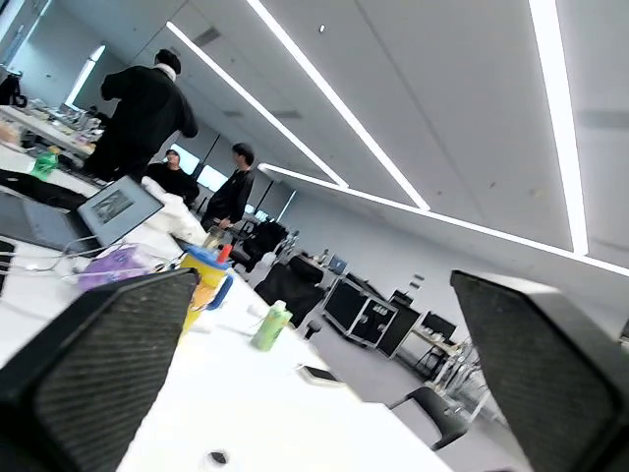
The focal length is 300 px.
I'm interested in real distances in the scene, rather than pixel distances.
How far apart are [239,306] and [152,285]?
1047 millimetres

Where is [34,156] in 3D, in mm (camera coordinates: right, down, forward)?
(-1329, -467, 1375)

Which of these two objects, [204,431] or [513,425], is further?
[204,431]

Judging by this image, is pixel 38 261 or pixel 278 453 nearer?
pixel 278 453

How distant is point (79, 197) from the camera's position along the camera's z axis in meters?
1.05

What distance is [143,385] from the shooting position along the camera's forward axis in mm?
63

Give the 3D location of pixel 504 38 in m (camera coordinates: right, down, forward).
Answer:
(1.085, -1.287, 1.750)

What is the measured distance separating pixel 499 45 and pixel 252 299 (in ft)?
6.81

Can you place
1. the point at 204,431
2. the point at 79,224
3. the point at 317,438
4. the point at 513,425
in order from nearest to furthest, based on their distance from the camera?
the point at 513,425 < the point at 204,431 < the point at 317,438 < the point at 79,224

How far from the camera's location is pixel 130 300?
5.6cm

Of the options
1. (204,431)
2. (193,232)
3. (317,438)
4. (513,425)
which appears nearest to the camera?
(513,425)

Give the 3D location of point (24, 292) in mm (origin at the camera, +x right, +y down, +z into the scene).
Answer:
(-513, 61, 512)

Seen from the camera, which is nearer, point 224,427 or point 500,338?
point 500,338

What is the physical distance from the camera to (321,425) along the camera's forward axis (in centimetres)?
64.6

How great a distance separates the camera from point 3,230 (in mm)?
641

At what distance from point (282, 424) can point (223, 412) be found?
12.2 cm

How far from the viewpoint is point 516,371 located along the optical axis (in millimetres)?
64

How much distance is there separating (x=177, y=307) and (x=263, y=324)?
775 millimetres

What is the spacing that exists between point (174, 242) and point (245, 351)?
840mm

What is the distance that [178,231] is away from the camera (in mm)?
1484

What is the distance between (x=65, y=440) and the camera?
43mm

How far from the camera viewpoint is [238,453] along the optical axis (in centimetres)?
44.6

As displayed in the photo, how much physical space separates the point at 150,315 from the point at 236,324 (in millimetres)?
879
